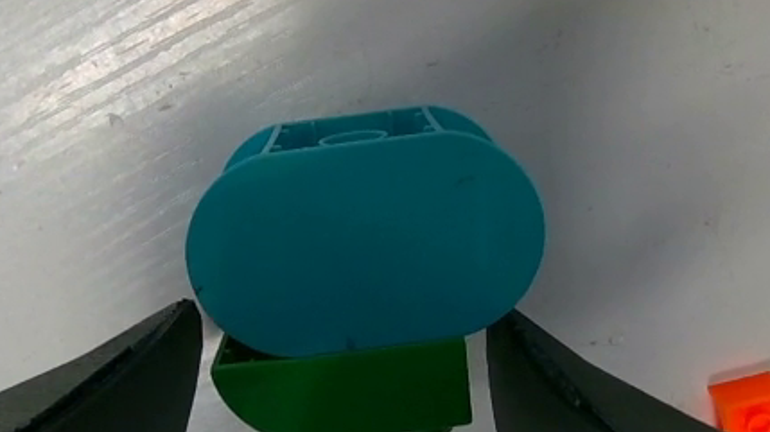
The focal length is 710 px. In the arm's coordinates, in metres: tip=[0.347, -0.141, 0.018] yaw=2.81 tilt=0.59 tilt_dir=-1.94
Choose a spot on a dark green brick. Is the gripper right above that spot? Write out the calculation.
Dark green brick: pixel (345, 389)
Where the gripper would land: (341, 318)
Error right in the picture: about 0.001 m
Error up in the picture: about -0.004 m
Picture right, in the arm's axes = (cos(yaw), sin(yaw)) = (cos(2.81), sin(2.81)) = (-0.946, 0.326)
Picture up, in the arm's axes = (-sin(yaw), cos(yaw)) = (-0.326, -0.946)
Move = error right * picture right + error up * picture up = 0.001 * (-0.946, 0.326) + (-0.004) * (-0.326, -0.946) = (0.000, 0.004) m
Goal = tip + move = (0.347, -0.141) + (0.000, 0.004) = (0.347, -0.137) m
Distance to move = sqrt(0.000^2 + 0.004^2) = 0.004 m
Lined up (within 0.02 m)? 0.004 < 0.02, so yes
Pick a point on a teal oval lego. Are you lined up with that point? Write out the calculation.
Teal oval lego: pixel (363, 232)
Where the gripper would land: (341, 318)
Error right in the picture: about 0.004 m
Error up in the picture: about 0.027 m
Picture right, in the arm's axes = (cos(yaw), sin(yaw)) = (cos(2.81), sin(2.81)) = (-0.946, 0.326)
Picture up, in the arm's axes = (-sin(yaw), cos(yaw)) = (-0.326, -0.946)
Move = error right * picture right + error up * picture up = 0.004 * (-0.946, 0.326) + 0.027 * (-0.326, -0.946) = (-0.013, -0.024) m
Goal = tip + move = (0.347, -0.141) + (-0.013, -0.024) = (0.334, -0.165) m
Distance to move = sqrt((-0.013)^2 + (-0.024)^2) = 0.027 m
Lined up (within 0.02 m)? 0.027 >= 0.02, so no
